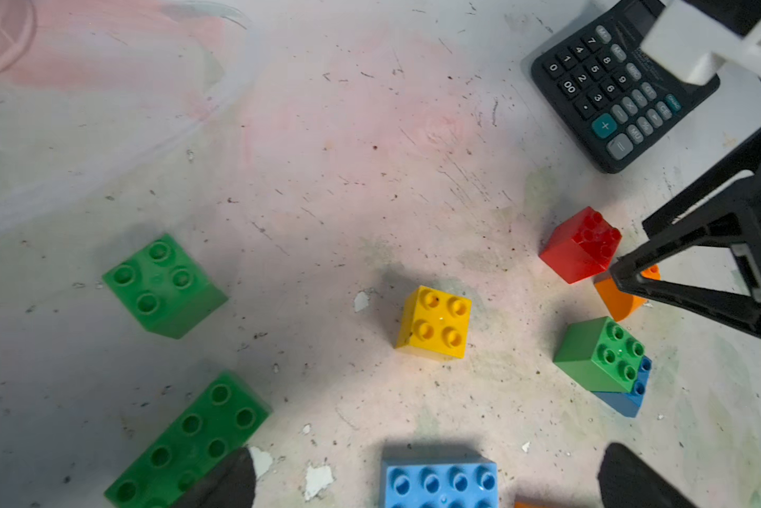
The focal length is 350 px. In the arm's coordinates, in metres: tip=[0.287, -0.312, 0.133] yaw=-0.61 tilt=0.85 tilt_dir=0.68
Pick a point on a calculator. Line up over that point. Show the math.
Calculator: at (612, 87)
Going straight down, the gripper lands at: (364, 414)
Error right in the picture ≈ 0.199 m
Error up in the picture ≈ 0.245 m
Picture right, in the arm's axes = (cos(yaw), sin(yaw)) = (cos(-0.61), sin(-0.61)) = (0.820, -0.573)
Picture up, in the arm's axes = (-sin(yaw), cos(yaw)) = (0.573, 0.820)
Move = error right * picture right + error up * picture up = 0.199 * (0.820, -0.573) + 0.245 * (0.573, 0.820) = (0.304, 0.087) m
New position = tip + move = (0.287, -0.312) + (0.304, 0.087) = (0.591, -0.225) m
Distance to move = sqrt(0.304^2 + 0.087^2) = 0.316 m
Lined up already (within 0.02 m)? 0.316 >= 0.02, so no
